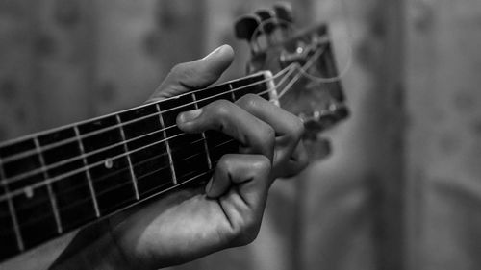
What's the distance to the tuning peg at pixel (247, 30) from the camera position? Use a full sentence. The picture puts the tuning peg at pixel (247, 30) at a depth of 20.9 in.
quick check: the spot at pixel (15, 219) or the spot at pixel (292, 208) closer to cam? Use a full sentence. The spot at pixel (15, 219) and the spot at pixel (292, 208) differ in depth, and the closer of them is the spot at pixel (15, 219).
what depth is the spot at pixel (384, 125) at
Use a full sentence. In camera coordinates, the spot at pixel (384, 125) has a depth of 26.2 in.
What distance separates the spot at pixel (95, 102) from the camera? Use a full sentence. The z-distance from the camera to the spot at pixel (95, 102) is 27.2 in.
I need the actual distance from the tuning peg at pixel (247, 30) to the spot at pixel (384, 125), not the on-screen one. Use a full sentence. The straight-line distance between the tuning peg at pixel (247, 30) and the spot at pixel (384, 125) is 7.8 in.
